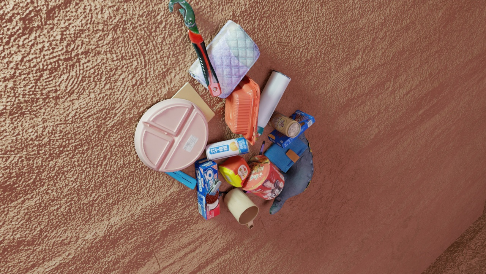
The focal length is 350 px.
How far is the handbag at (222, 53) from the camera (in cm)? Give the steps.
Opposite edges: (247, 33), (204, 86)
Real size ≈ 19.5 cm
Apparent size = √((247 - 204)² + (86 - 33)²) = 68 px
Depth = focal length × real size / apparent size = 350 × 19.5 / 68 = 100.4 cm
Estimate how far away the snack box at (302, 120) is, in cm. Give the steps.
Opposite edges: (274, 143), (308, 114)
Real size ≈ 16.0 cm
Apparent size = √((308 - 274)² + (143 - 114)²) = 45 px
Depth = focal length × real size / apparent size = 350 × 16.0 / 45 = 124.4 cm
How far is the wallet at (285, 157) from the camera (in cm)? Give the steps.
Opposite edges: (298, 137), (274, 164)
Real size ≈ 13.3 cm
Apparent size = √((298 - 274)² + (164 - 137)²) = 36 px
Depth = focal length × real size / apparent size = 350 × 13.3 / 36 = 129.3 cm
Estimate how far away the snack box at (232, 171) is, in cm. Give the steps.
Opposite edges: (222, 162), (242, 186)
Real size ≈ 10.4 cm
Apparent size = √((242 - 222)² + (186 - 162)²) = 31 px
Depth = focal length × real size / apparent size = 350 × 10.4 / 31 = 117.4 cm
